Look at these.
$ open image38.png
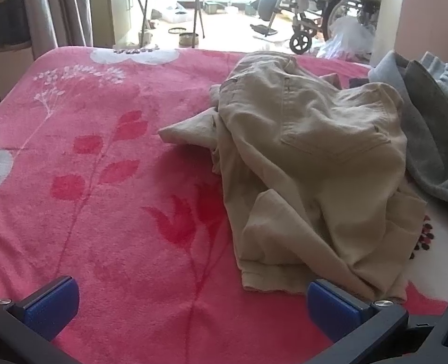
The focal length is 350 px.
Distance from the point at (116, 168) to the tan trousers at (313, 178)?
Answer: approximately 9.3 inches
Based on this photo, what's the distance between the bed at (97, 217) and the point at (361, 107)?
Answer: approximately 12.7 inches
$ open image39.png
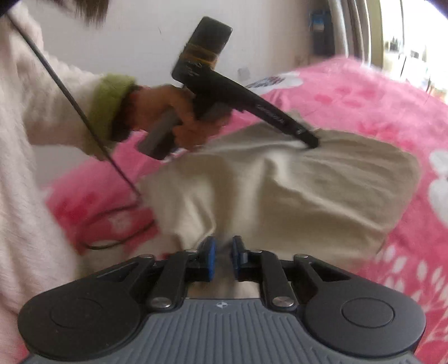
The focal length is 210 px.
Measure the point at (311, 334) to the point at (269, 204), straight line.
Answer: approximately 4.8 inches
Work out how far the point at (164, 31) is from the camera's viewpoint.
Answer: approximately 32.9 inches
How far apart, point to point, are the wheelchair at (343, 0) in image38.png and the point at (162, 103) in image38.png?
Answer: approximately 67.7 inches
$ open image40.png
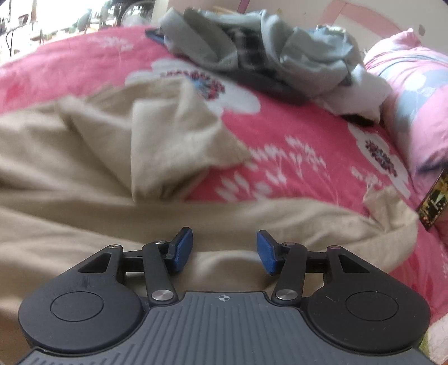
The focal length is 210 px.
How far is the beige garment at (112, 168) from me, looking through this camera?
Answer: approximately 6.5 inches
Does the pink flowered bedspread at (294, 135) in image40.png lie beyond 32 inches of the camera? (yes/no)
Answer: no
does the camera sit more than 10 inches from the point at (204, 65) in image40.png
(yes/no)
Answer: yes
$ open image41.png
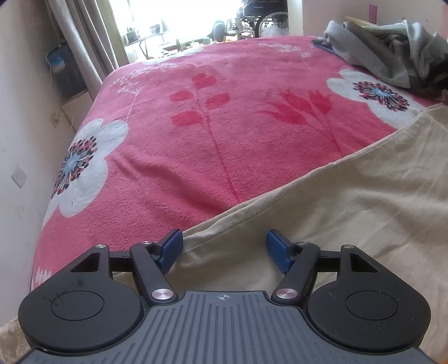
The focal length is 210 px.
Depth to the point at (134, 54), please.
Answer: approximately 60.4 inches
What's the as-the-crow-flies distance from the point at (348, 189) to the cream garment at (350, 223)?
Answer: approximately 1.4 inches
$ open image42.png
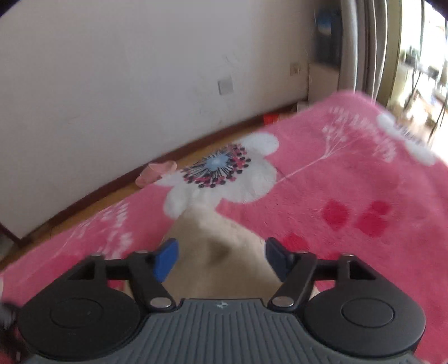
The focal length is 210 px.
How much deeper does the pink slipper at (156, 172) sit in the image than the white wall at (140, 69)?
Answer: approximately 10.7 inches
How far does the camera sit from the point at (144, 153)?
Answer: approximately 42.5 inches
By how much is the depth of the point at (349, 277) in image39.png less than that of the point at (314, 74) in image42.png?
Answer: 41.2 inches
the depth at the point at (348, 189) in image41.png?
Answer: approximately 6.8 inches
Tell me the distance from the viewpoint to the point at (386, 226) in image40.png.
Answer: approximately 9.0 inches
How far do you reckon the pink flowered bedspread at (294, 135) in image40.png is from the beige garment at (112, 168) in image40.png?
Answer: approximately 11.0 inches
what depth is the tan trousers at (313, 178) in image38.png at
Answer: approximately 13.8 inches
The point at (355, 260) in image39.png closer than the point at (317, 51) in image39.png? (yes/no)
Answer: yes
